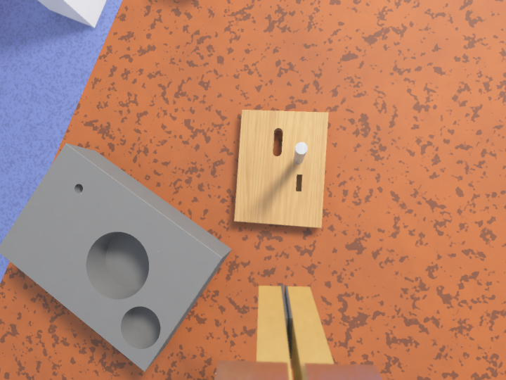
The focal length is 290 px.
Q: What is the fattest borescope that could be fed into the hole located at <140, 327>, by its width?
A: 3.3 cm
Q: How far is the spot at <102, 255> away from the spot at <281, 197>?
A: 16.5 cm
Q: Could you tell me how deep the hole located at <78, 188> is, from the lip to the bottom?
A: 0.6 cm
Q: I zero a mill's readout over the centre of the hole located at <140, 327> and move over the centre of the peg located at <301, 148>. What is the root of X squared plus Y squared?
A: 18.3 cm
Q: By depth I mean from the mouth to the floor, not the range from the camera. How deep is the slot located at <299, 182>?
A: 0.8 cm
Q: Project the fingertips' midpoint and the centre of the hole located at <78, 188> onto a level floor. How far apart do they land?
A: 17.7 cm
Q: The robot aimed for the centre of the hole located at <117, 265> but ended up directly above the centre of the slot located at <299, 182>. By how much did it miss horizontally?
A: 16.0 cm
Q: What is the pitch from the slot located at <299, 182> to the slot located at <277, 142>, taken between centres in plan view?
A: 3.9 cm
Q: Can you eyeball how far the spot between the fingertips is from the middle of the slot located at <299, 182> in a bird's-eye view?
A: 6.3 cm
